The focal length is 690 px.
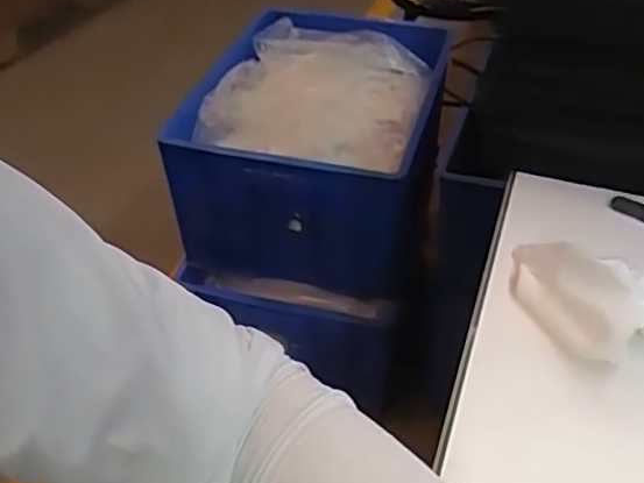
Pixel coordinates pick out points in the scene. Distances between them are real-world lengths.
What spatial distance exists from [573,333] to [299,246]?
2.513 ft

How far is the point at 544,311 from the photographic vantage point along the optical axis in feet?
1.333

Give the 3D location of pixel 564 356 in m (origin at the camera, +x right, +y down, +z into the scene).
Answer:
(0.135, 0.064, 0.384)

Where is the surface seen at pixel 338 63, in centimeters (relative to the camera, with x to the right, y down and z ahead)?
(3.1, -33.5, 129.4)

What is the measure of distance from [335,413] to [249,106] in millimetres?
946

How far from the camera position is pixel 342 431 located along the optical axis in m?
0.308

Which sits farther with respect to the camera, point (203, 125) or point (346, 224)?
point (203, 125)

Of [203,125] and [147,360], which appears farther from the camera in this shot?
[203,125]

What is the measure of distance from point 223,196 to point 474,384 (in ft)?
2.538

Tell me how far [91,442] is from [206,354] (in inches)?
2.22

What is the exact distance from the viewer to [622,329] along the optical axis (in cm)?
37.2

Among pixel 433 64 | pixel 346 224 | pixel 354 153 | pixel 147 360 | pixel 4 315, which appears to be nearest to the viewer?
pixel 4 315

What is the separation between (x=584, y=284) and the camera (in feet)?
1.277

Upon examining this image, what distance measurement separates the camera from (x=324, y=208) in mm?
1039

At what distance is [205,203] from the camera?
3.795 ft

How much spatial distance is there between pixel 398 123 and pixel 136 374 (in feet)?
3.181

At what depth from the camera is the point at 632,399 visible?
14.04 inches

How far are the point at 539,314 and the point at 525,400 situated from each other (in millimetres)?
56

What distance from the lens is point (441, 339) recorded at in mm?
1096

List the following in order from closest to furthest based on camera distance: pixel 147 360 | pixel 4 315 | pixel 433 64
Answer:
pixel 4 315, pixel 147 360, pixel 433 64

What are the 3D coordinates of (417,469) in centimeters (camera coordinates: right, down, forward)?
(4.0, 9.6, 29.0)

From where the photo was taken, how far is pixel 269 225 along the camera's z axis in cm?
112.7
